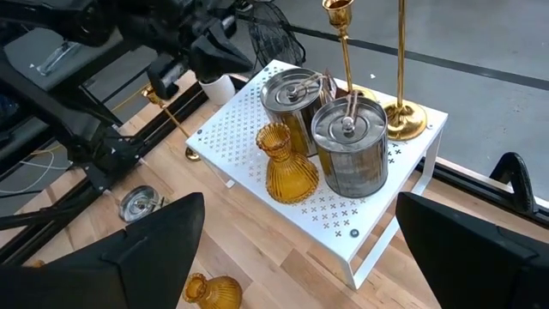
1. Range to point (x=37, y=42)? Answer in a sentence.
From where the picture was taken, point (x=37, y=42) is about 107.2 centimetres away.
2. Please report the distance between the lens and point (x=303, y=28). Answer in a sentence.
Point (x=303, y=28) has a depth from the camera of 248.0 centimetres.
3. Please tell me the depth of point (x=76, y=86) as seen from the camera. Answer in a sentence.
The distance from the camera to point (x=76, y=86) is 87.9 centimetres.
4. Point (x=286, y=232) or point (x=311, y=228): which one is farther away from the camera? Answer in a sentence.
Of point (x=286, y=232) and point (x=311, y=228), the one with the larger depth is point (x=286, y=232).
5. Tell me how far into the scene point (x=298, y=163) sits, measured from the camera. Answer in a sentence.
In this image, the depth of point (x=298, y=163) is roughly 32.4 centimetres.
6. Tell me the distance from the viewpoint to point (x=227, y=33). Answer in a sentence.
From the viewpoint of this photo, point (x=227, y=33) is 43.5 centimetres away.
